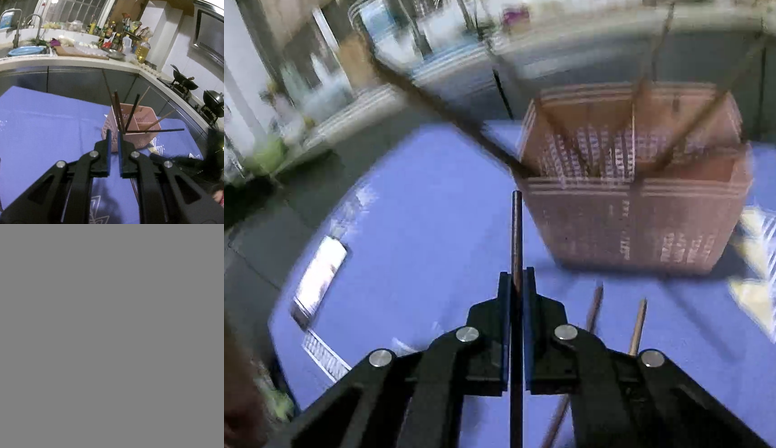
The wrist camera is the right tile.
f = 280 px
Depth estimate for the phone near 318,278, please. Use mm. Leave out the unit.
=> 397
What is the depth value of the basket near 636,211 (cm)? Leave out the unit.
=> 17.1
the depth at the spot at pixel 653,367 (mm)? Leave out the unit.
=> 60
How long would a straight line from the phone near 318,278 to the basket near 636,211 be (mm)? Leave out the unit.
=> 471
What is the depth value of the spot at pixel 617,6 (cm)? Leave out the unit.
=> 48.7
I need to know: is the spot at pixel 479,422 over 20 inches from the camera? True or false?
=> false
